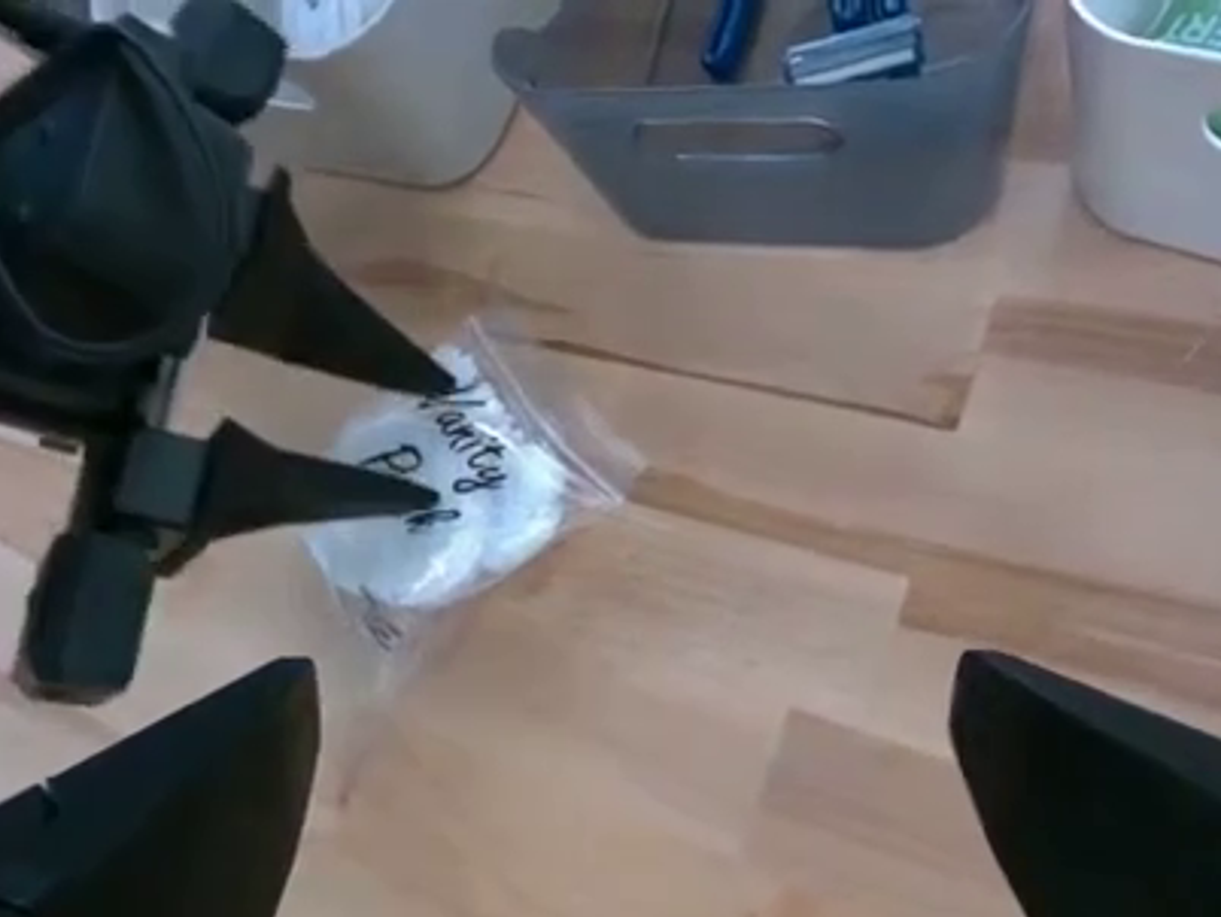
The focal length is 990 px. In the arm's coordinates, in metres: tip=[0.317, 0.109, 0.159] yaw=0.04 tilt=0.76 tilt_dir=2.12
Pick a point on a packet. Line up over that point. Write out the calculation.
Packet: pixel (484, 472)
Where the gripper would land: (881, 780)
Offset right in the image ≈ -0.106 m
Offset up in the image ≈ 0.092 m
Image right, in the arm's axes = (cos(yaw), sin(yaw)) = (cos(0.04), sin(0.04)) = (0.999, 0.040)
Image up, in the arm's axes = (-sin(yaw), cos(yaw)) = (-0.040, 0.999)
Move = offset right * image right + offset up * image up = -0.106 * (0.999, 0.040) + 0.092 * (-0.040, 0.999) = (-0.110, 0.088) m
New position = tip + move = (0.317, 0.109) + (-0.110, 0.088) = (0.207, 0.197) m
Distance to move = sqrt((-0.110)^2 + 0.088^2) = 0.141 m
Lined up to begin with (within 0.02 m)? 0.141 >= 0.02, so no
